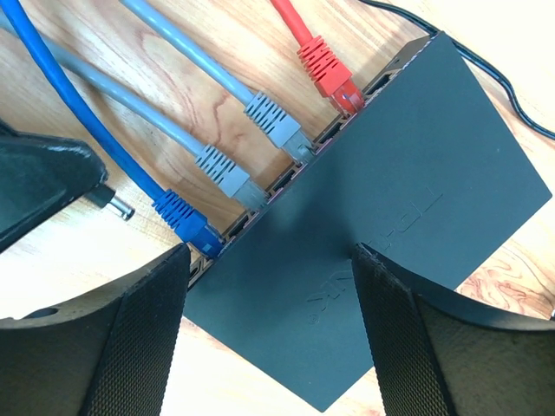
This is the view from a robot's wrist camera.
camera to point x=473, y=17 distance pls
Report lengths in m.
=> 0.154 meters
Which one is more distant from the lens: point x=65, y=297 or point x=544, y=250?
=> point x=544, y=250
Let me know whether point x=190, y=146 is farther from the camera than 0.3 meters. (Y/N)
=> N
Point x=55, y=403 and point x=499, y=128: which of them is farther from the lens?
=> point x=499, y=128
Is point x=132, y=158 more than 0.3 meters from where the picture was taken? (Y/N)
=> N
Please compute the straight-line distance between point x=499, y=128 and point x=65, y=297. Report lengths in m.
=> 0.212 meters
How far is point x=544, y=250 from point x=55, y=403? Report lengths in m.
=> 0.247 meters
